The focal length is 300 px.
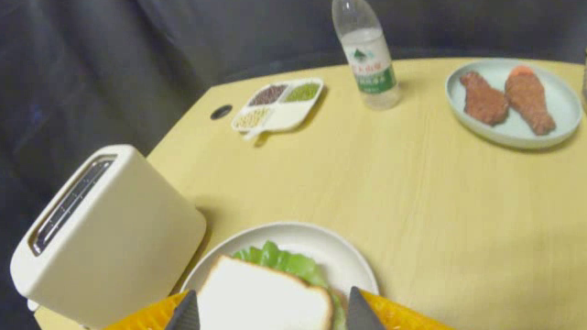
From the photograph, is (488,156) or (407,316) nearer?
(407,316)

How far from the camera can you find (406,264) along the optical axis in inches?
9.96

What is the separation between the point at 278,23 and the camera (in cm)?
67.1

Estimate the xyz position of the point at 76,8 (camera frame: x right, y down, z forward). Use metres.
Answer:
(-0.616, -0.542, 0.582)

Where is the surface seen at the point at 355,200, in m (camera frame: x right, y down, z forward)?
(0.071, 0.045, 0.333)

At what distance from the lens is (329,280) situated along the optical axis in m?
0.26

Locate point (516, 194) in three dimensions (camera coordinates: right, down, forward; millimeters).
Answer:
(239, 31, 254)

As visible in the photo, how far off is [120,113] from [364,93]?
705 millimetres

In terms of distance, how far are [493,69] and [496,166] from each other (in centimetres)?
22.4

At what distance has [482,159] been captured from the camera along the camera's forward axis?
0.31 metres

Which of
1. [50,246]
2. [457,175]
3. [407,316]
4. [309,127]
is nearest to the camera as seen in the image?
[407,316]

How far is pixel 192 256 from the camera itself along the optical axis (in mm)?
341

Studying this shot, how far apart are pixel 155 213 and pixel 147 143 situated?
2.119 feet

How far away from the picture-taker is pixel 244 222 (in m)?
0.37

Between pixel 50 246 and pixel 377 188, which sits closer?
pixel 50 246

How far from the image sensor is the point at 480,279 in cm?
21.1

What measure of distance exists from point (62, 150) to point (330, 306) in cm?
81.0

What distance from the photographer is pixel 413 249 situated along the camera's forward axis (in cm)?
26.1

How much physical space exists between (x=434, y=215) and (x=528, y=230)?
10.6 cm

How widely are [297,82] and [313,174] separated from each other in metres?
0.28

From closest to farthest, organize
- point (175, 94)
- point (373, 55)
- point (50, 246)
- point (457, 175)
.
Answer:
point (50, 246)
point (457, 175)
point (373, 55)
point (175, 94)

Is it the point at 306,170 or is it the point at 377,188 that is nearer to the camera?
the point at 377,188

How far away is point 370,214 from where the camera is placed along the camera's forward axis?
311mm
